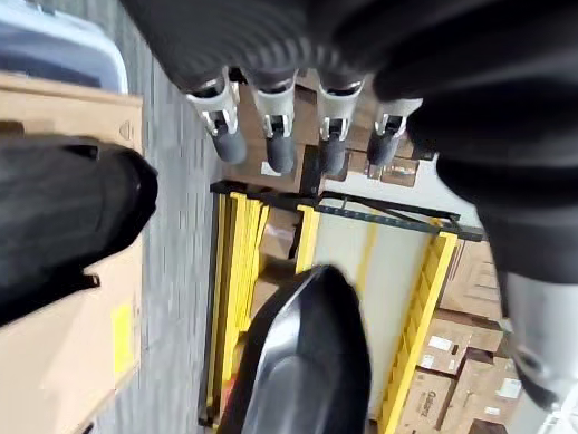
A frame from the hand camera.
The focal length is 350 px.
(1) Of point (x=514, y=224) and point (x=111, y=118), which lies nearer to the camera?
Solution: point (x=514, y=224)
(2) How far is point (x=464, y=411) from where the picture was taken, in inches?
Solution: 66.7 inches
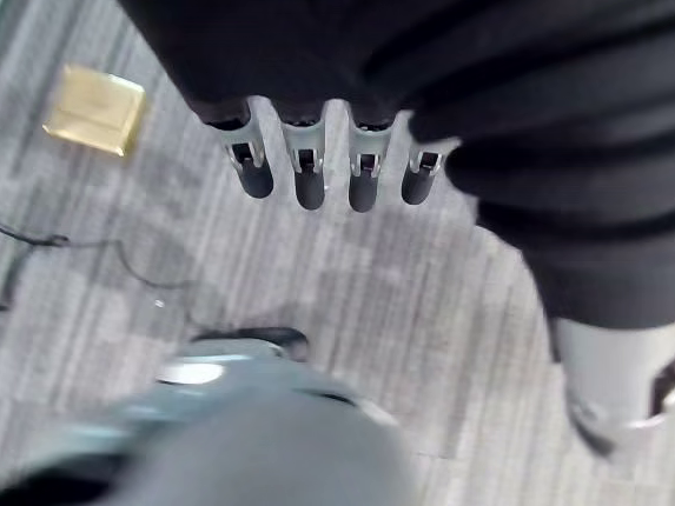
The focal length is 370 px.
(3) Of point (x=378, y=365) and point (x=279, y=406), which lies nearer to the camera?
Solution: point (x=279, y=406)
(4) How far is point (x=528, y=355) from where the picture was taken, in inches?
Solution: 24.5 inches
